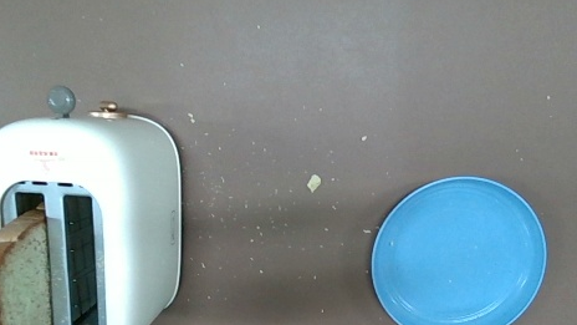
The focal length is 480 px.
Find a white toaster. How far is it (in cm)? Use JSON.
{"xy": [103, 171], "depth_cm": 39.6}
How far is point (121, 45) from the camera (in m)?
0.523
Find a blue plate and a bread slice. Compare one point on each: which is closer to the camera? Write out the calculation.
Blue plate: at (460, 249), depth: about 56.0 cm
Bread slice: at (9, 277), depth: about 36.6 cm
Comparison: 36.6 < 56.0
Closer to the camera: bread slice
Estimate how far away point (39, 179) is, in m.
0.398
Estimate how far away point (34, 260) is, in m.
0.397
